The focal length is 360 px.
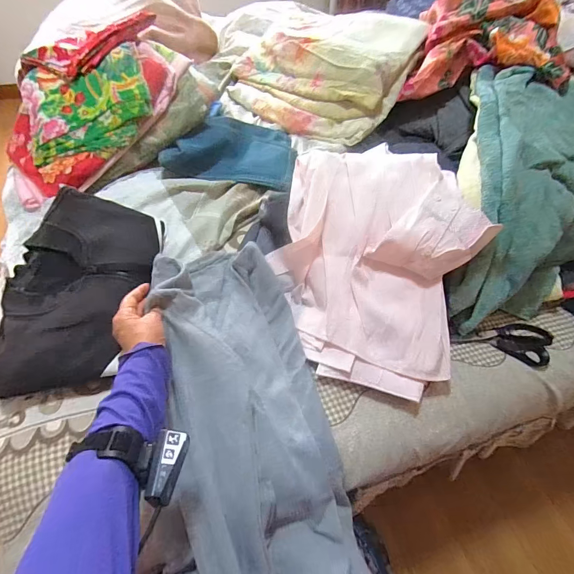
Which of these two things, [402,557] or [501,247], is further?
[402,557]

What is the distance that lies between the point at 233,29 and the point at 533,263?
4.118ft

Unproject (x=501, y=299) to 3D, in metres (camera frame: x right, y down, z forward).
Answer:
(0.369, 0.021, 0.620)

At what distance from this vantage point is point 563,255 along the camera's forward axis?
0.65 metres

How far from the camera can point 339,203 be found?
0.61 m

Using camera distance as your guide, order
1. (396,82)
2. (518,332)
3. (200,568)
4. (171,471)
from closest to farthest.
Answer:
1. (171,471)
2. (200,568)
3. (518,332)
4. (396,82)

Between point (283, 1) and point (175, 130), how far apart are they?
0.96 m

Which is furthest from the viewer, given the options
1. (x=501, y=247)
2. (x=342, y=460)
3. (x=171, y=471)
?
(x=501, y=247)

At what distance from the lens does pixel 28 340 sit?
21.83 inches

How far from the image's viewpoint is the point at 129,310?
1.757 feet

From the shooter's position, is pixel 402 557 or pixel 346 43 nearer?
pixel 402 557

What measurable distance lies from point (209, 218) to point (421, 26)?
0.69 meters

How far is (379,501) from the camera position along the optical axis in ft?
2.87

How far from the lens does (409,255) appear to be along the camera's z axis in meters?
0.56

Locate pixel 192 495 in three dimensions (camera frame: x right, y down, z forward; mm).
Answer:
(-119, 263, 455)

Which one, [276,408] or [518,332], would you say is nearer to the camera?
[276,408]

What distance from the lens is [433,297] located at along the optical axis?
1.880 feet

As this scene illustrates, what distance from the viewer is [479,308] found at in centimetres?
60.8

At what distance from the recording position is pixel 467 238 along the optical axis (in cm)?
55.2

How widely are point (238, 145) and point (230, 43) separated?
2.198ft

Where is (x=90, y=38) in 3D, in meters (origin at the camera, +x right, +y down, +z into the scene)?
(-0.431, -0.544, 0.791)

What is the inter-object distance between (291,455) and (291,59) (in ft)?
3.29

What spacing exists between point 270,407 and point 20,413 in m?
0.36
